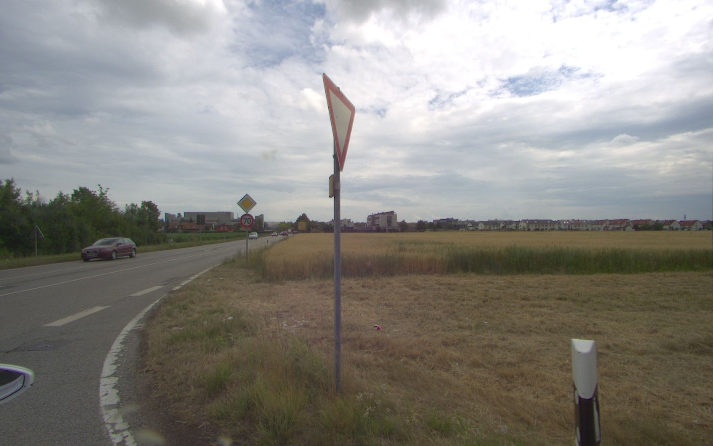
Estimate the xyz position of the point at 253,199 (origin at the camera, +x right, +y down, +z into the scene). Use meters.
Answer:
(-4.50, -1.28, 15.89)

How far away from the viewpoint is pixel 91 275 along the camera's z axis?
44.5 feet

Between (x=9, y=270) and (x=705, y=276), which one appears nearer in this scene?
(x=705, y=276)

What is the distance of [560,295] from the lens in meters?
9.29

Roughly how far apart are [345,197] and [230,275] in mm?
10121

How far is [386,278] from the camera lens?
1209cm

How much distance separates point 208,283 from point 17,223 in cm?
2940

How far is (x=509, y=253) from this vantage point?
15730 millimetres

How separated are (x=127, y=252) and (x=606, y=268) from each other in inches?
1094

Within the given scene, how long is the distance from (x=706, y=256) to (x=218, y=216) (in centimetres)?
2146

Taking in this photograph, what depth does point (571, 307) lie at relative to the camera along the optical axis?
7930 mm

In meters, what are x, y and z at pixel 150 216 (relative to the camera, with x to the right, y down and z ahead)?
(-32.44, -2.01, 57.42)

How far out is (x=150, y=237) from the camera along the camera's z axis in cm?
5267

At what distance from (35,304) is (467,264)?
43.3 ft

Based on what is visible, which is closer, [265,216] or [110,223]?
[265,216]

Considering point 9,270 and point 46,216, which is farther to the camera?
point 46,216

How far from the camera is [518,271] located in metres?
14.1

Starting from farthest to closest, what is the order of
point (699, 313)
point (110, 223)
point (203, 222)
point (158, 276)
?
point (203, 222) > point (110, 223) > point (158, 276) > point (699, 313)

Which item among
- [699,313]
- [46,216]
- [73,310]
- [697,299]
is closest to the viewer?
[73,310]

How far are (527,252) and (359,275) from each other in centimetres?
739

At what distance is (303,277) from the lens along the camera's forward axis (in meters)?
12.4

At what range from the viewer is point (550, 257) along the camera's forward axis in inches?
586

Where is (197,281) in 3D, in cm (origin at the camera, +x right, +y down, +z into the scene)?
(-461, 144, 1057)
